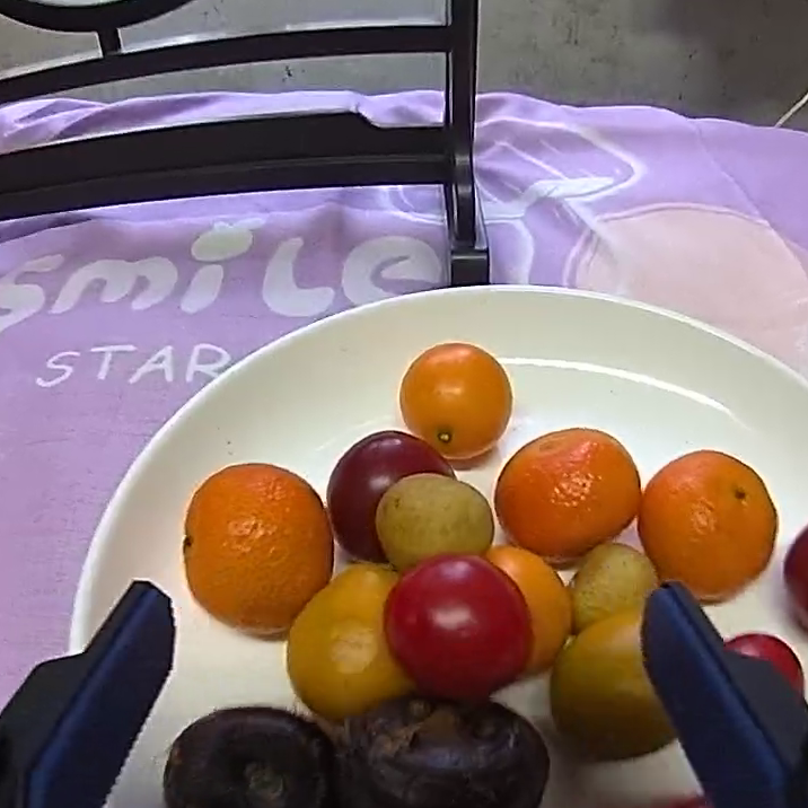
**Question:** Estimate the red cherry tomato at [457, 617]'s real width, not how big it looks in the image. Say it as you would aloud.
**Answer:** One inch.

